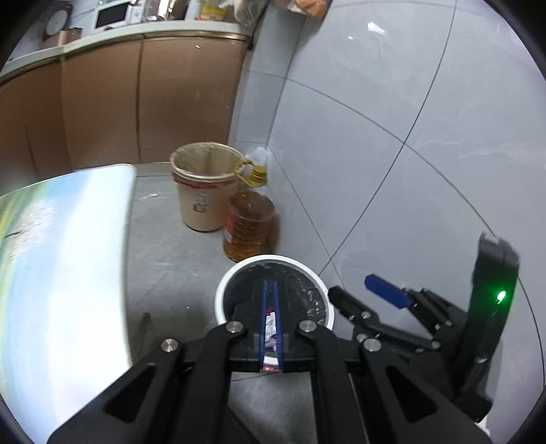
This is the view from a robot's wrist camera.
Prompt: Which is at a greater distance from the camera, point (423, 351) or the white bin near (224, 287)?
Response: the white bin near (224, 287)

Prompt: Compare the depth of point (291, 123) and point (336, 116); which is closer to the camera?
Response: point (336, 116)

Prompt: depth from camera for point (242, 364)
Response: 0.065 m

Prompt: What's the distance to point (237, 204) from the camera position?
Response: 0.643 m

